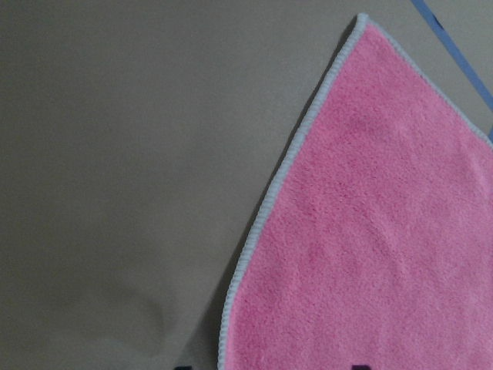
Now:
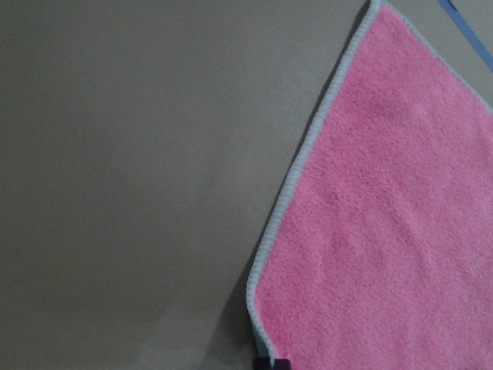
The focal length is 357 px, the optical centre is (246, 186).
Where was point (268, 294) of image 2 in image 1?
[245, 301]
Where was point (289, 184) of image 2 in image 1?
[269, 196]
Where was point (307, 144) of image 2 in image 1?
[288, 158]
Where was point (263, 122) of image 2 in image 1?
[246, 137]
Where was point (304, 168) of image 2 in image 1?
[285, 181]
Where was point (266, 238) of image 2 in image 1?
[247, 248]
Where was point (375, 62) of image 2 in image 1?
[358, 80]
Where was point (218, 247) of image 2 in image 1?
[199, 255]
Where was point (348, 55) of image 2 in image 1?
[332, 72]
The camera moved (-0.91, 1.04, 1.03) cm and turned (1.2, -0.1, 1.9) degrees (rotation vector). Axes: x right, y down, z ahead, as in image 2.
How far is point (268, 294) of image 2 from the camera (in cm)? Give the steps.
Match in image 1: (245, 301)
Lens distortion: small
With the camera's turn undone = (245, 301) rotated by (-1.2, 0.1, -1.9) degrees = (250, 309)
Parallax in x = 250 - 268 = -18 px
Pixels from centre = 250 - 246 = 4 px
Depth = (focal length × move right - pixels from centre × move ahead) / parallax = (357 × (-0.91) - 4 × 1.03) / (-18) = (-324.87 - 4.12) / (-18) = -328.99 / (-18) = 18.3 cm
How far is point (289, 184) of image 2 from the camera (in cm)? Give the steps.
Match in image 1: (269, 196)
Lens distortion: small
With the camera's turn undone = (269, 196) rotated by (-1.2, 0.1, -1.9) degrees = (270, 203)
Parallax in x = 270 - 289 = -19 px
Pixels from centre = 270 - 246 = 24 px
Depth = (focal length × move right - pixels from centre × move ahead) / parallax = (357 × (-0.91) - 24 × 1.03) / (-19) = (-324.87 - 24.72) / (-19) = -349.59 / (-19) = 18.4 cm
